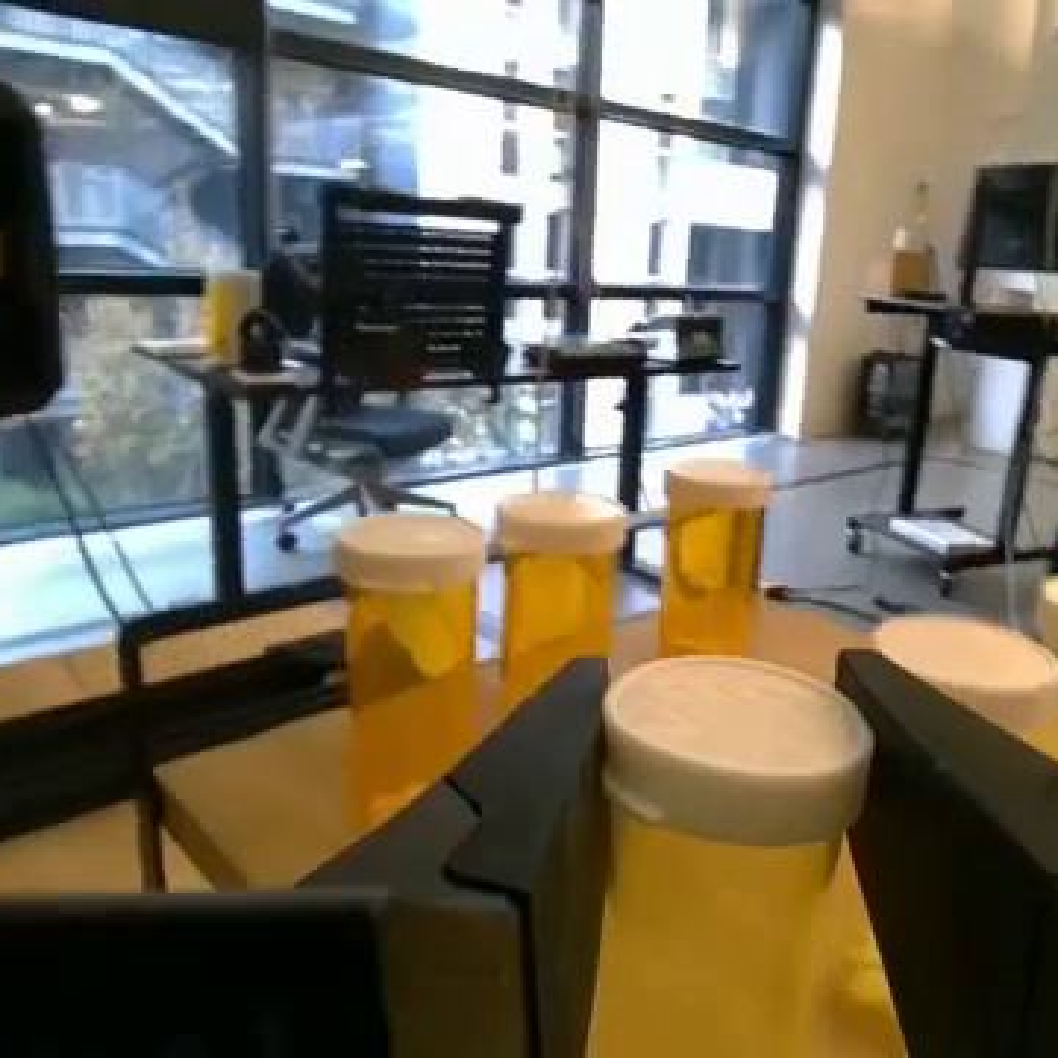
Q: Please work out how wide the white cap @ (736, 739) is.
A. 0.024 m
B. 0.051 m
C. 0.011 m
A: A
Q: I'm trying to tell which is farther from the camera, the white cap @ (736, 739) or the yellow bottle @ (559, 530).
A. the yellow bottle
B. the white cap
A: A
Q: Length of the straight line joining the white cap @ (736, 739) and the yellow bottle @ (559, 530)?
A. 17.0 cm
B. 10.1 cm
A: B
